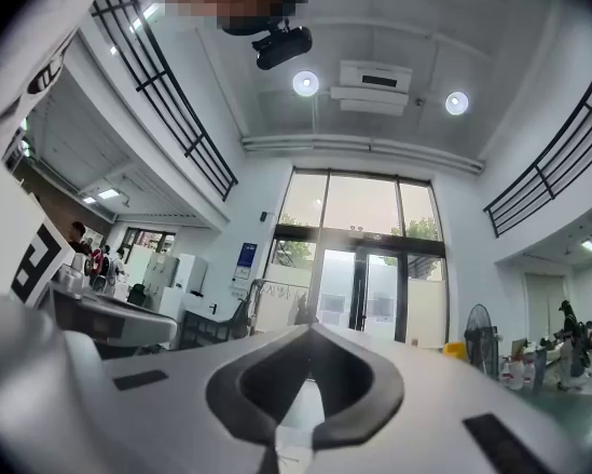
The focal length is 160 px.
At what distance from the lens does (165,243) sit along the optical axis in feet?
11.99

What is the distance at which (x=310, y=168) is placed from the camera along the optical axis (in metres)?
4.00

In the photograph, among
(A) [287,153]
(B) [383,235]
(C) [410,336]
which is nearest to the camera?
(C) [410,336]

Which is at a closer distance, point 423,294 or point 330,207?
point 423,294

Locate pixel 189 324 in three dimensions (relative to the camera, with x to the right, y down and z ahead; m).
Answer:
(-1.859, 1.466, 2.341)

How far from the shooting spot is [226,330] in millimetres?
2259

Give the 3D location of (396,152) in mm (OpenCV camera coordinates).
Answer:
(2254, -1964, 3106)

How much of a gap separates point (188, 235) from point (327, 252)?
3064mm

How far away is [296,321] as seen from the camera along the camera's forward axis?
7.097ft

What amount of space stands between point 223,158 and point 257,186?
0.96 meters

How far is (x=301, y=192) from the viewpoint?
146.33 inches

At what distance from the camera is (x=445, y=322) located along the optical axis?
6.635 feet

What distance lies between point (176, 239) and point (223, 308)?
6.951ft

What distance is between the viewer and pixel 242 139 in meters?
3.75

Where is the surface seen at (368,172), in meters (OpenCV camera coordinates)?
(1.754, -1.616, 3.640)

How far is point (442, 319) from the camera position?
6.774ft

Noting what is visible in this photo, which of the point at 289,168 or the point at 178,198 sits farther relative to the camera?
the point at 289,168

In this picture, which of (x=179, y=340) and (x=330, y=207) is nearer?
(x=179, y=340)

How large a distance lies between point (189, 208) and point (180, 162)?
836 mm

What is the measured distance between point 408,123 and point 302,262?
4307mm

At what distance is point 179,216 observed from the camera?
140.47 inches

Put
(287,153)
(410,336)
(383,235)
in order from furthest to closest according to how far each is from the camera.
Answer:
(287,153) > (383,235) > (410,336)

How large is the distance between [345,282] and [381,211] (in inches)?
68.29
